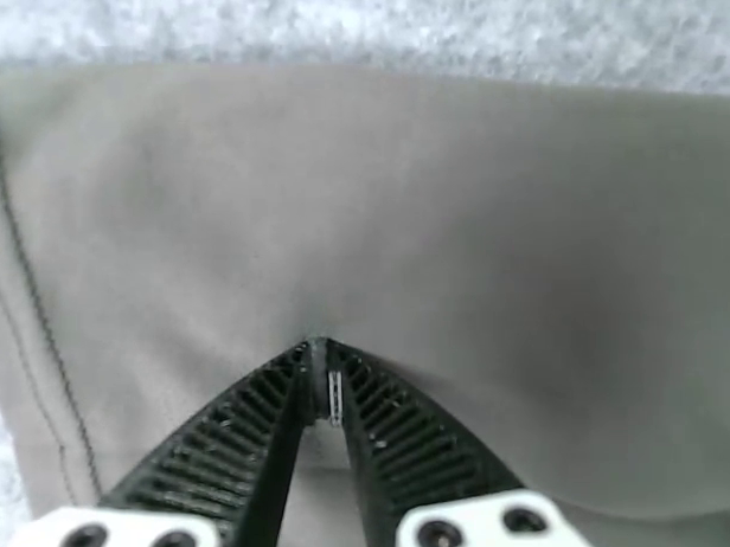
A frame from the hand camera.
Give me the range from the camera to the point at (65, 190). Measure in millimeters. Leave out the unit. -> 127
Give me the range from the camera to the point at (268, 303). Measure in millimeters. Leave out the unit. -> 139
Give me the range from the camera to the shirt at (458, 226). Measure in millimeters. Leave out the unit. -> 133
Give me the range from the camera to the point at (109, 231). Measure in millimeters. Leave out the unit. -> 132
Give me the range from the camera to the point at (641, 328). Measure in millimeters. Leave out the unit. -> 142
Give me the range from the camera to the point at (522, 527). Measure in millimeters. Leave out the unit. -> 88
